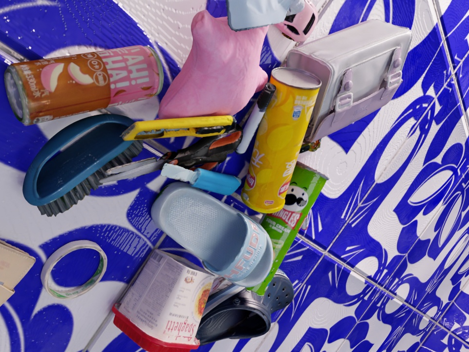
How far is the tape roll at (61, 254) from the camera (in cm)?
58.3
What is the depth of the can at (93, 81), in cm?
44.9
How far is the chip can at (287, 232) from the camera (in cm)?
77.4
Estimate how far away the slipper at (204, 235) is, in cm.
66.5
